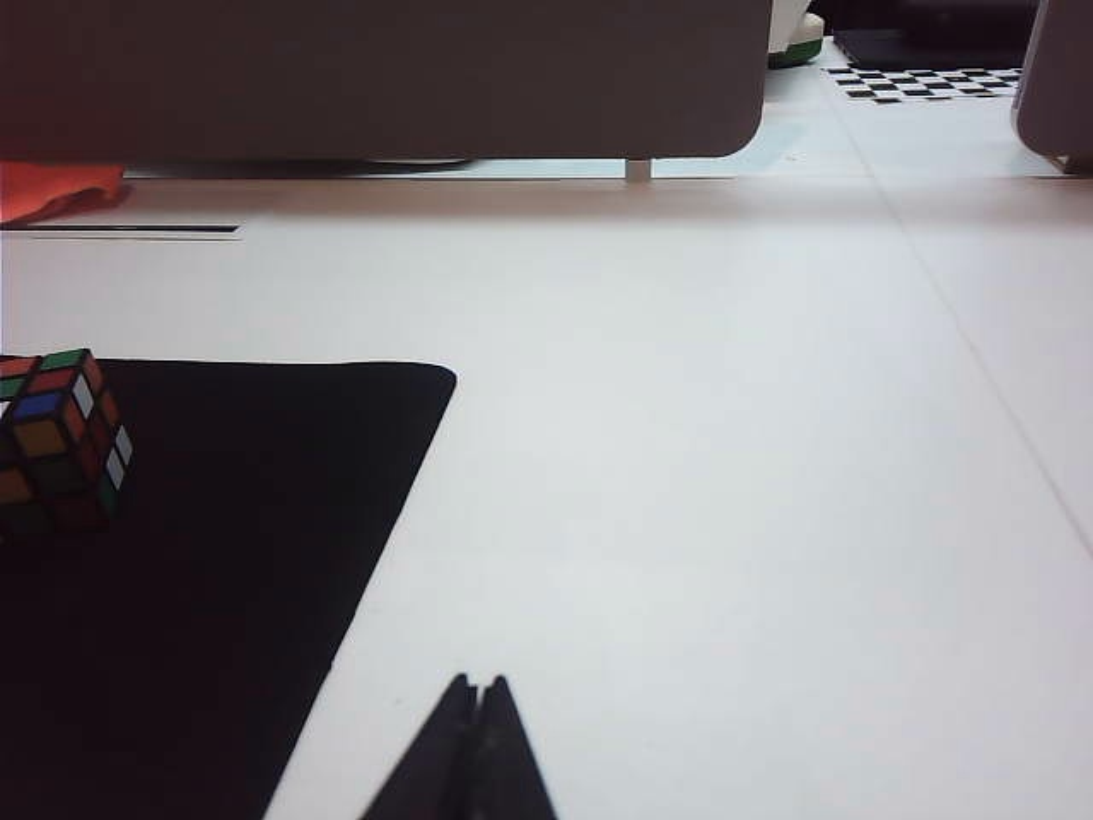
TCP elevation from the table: 136 millimeters.
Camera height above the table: 220 millimeters.
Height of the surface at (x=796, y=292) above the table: 0 millimeters.
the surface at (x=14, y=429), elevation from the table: 58 millimeters.
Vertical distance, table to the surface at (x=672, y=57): 103 millimeters.
